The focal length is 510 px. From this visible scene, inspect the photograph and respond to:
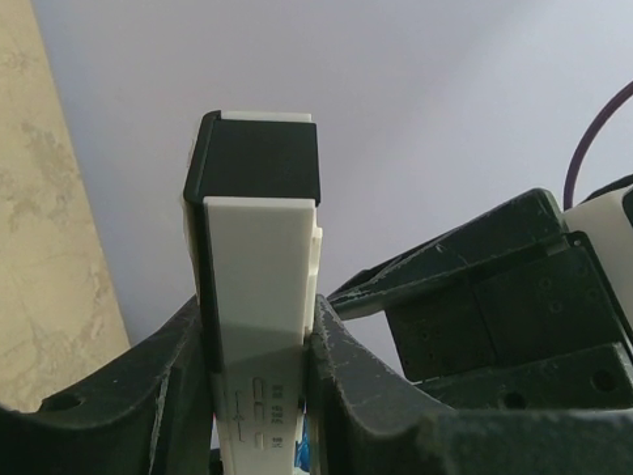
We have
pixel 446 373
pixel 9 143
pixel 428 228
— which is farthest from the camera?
pixel 428 228

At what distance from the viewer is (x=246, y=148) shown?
0.09 meters

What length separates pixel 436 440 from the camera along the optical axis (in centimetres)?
3.3

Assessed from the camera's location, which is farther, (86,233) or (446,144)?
(446,144)

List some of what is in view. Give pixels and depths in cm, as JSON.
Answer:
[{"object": "white remote control", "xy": [256, 278], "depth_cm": 9.5}]

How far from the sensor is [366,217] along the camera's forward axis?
759 mm

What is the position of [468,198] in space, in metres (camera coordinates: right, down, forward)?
(0.224, -0.059, 0.761)

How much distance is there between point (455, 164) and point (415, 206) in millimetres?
84

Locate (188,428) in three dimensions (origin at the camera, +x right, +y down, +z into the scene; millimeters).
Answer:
(-23, 35, 93)

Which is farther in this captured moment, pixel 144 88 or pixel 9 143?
pixel 144 88

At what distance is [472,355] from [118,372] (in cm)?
18.1

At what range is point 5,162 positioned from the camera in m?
0.50

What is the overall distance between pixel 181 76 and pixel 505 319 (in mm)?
619

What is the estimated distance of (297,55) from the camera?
71.5cm

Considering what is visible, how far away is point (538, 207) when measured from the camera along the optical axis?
211mm

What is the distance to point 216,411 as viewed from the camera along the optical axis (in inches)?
5.05

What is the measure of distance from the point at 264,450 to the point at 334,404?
84mm

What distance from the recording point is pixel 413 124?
0.74 metres
